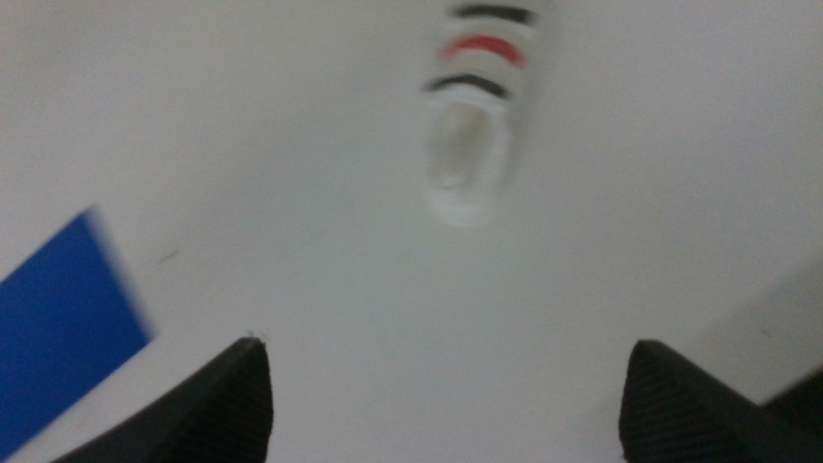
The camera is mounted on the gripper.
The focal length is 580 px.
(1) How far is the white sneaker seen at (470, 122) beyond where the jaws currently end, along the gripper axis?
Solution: Depth-wise, along the approach, the white sneaker seen at (470, 122) lies in front of the fingers by 17.3 centimetres.
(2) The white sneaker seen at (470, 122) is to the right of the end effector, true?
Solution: Yes
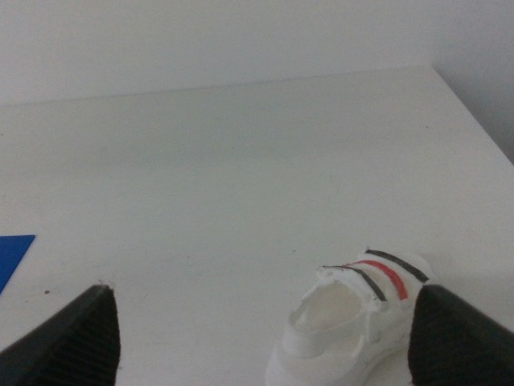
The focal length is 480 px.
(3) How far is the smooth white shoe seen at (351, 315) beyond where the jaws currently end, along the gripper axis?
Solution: Depth-wise, along the approach, the smooth white shoe seen at (351, 315) lies in front of the fingers by 10.6 centimetres.
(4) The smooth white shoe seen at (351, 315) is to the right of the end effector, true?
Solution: Yes
